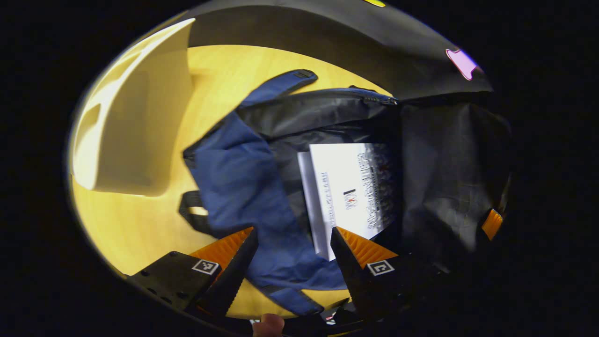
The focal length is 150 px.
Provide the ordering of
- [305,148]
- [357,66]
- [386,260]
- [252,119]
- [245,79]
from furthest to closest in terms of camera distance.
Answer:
[357,66] > [245,79] > [305,148] > [252,119] > [386,260]

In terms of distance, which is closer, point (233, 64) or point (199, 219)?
point (199, 219)

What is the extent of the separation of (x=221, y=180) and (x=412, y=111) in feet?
0.763

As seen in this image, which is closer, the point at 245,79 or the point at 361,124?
the point at 361,124

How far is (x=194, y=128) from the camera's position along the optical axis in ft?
0.611

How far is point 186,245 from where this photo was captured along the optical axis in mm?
154

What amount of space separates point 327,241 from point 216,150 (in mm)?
169

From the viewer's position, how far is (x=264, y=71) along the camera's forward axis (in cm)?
24.1

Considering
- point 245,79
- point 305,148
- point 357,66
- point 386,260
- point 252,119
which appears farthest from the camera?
point 357,66

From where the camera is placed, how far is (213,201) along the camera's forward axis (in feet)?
0.449

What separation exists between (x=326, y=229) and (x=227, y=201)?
4.46 inches

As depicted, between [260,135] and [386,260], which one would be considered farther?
[260,135]

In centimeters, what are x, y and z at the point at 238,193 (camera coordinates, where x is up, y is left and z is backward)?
(-2.8, 6.4, -14.6)

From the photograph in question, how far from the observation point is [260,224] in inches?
6.11

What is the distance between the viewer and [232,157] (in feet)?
0.478

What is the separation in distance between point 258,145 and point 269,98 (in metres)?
0.129

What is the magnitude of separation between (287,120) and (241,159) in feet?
0.228

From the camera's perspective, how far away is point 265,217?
0.159 meters

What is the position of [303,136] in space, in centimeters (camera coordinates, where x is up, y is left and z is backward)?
(4.6, -0.5, -17.9)

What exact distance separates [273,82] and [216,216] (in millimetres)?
262

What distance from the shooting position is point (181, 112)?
0.171m

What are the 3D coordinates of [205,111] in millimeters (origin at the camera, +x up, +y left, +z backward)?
(112, 158, -195)

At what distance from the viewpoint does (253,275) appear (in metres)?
0.137
